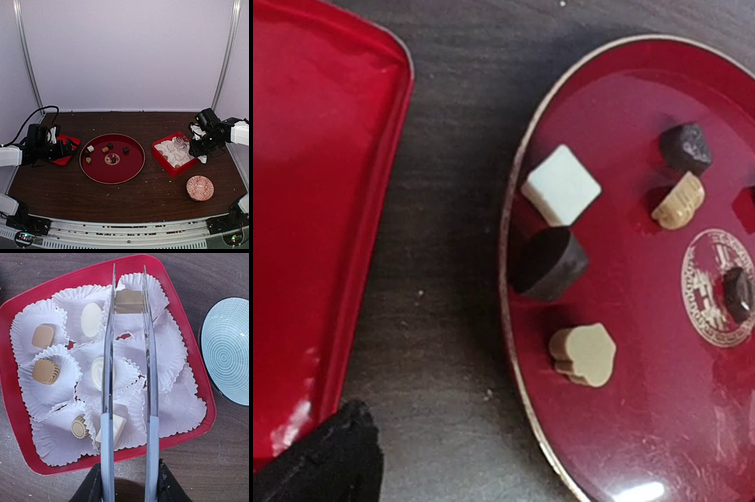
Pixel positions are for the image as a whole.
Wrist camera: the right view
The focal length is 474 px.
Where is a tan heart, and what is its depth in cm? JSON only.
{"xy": [582, 353], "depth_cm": 18.4}
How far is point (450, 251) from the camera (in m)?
0.188
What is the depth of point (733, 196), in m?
0.295
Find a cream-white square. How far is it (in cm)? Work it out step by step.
Position in the image: (561, 184)
Edges: (538, 164), (583, 212)
Apparent span = sqrt((583 - 538)^2 + (212 - 164)^2) = 66 px
True span ≈ 2.8 cm
Depth = focal length * true span / apparent span = 474 * 2.8 / 66 = 20.1 cm
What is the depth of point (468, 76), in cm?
21.8
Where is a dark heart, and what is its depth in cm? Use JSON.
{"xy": [551, 263], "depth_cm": 17.8}
